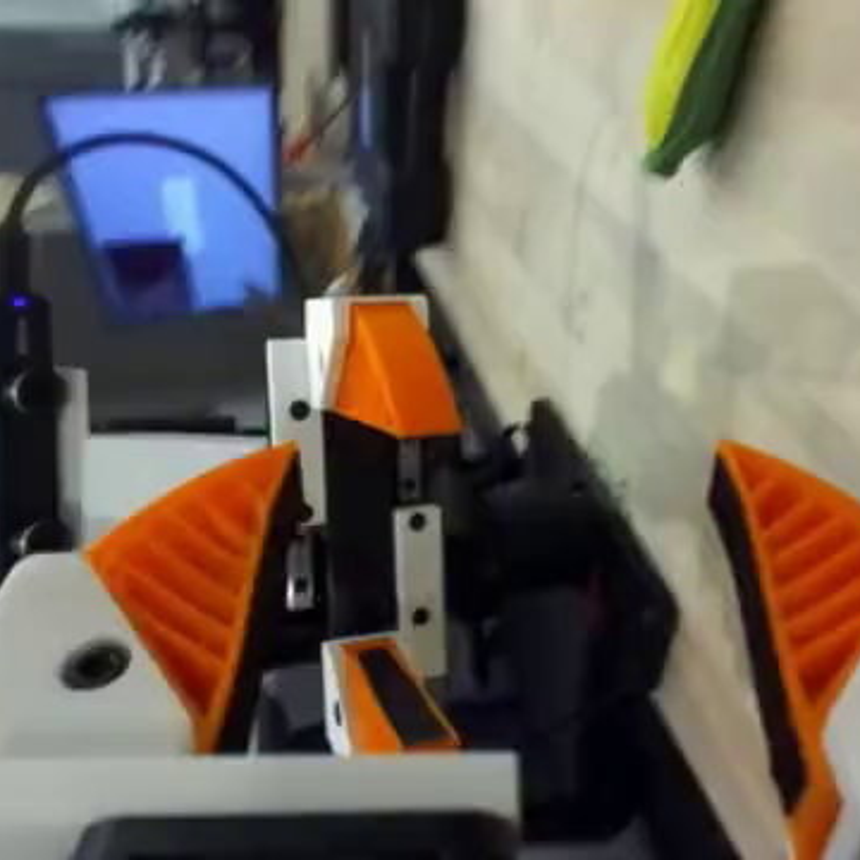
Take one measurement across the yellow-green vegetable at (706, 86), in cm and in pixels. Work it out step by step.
Physical size ≈ 3.9 cm
Opposite edges: (650, 70), (738, 96)
Size in the image = sqrt((738 - 650)^2 + (96 - 70)^2) = 92 px
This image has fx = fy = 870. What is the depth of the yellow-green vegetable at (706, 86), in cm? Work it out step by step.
Distance = focal length * physical size / size in the image = 870 * 3.9 / 92 = 36.9 cm
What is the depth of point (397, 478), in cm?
35.2
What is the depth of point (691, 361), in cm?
41.1
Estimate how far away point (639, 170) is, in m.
0.439
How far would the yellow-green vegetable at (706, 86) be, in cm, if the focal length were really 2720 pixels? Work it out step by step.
Distance = focal length * physical size / size in the image = 2720 * 3.9 / 92 = 115.3 cm
